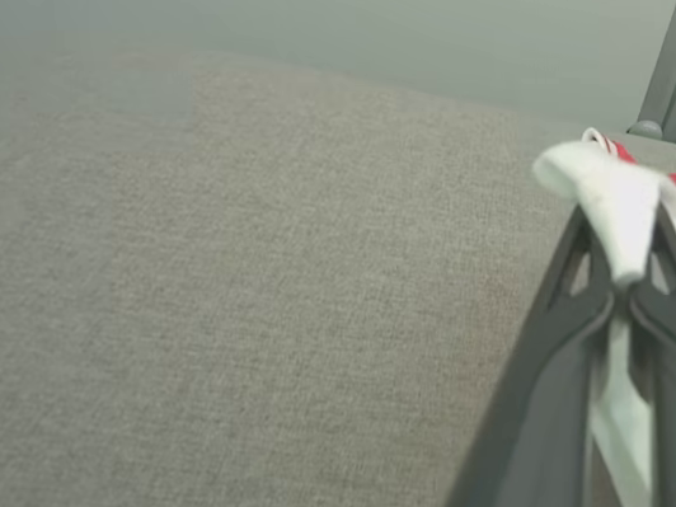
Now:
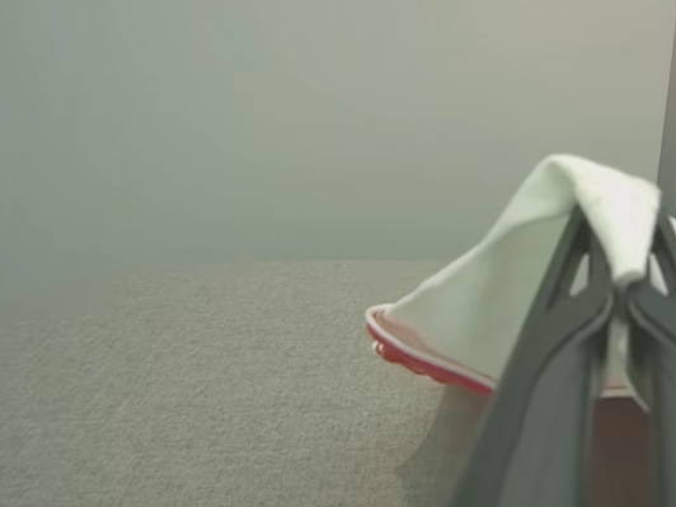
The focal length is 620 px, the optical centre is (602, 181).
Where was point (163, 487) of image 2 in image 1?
[52, 249]
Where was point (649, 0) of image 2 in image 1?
out of view
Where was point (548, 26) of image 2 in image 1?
out of view
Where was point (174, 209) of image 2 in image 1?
out of view
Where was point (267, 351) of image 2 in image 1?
[199, 135]
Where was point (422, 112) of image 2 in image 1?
out of view
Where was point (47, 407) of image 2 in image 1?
out of view
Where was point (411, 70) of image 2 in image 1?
out of view
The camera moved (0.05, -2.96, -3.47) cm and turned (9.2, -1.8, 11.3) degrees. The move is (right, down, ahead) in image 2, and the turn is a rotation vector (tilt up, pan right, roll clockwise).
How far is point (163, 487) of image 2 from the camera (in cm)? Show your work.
In image 1: (52, 249)
Lens distortion: too large to triangulate
Depth ≈ 25.0 cm
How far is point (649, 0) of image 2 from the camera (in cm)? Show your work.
In image 1: out of view, so can't triangulate
Depth ≈ 66.2 cm
